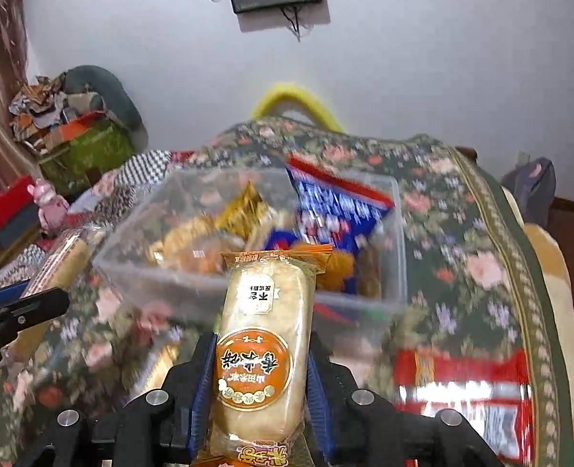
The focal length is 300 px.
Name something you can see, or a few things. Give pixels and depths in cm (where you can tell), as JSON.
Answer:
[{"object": "clear smooth plastic box", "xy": [398, 258]}, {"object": "rice cracker", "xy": [263, 360], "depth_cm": 9.6}]

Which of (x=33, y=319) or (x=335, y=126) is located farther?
(x=335, y=126)

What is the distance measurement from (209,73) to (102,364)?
148.2 cm

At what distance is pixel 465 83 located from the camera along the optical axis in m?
1.105

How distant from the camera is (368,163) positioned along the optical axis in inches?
21.32

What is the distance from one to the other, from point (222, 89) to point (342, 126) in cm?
63.0

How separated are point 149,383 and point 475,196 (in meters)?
0.472

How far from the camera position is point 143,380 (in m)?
0.176

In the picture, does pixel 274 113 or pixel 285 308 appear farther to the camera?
pixel 274 113

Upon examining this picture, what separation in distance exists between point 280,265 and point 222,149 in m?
0.504

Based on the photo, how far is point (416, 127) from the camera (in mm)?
1317

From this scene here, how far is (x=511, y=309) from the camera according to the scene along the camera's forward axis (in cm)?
22.5

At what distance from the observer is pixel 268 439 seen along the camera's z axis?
0.267 feet

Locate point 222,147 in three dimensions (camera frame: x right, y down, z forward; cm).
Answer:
(-12.8, -17.7, 58.4)

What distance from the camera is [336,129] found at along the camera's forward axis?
56.03 inches

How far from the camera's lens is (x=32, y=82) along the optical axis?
4.385 ft

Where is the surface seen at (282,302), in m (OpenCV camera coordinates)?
(-0.002, 0.026, 0.112)

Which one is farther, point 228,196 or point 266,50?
point 266,50
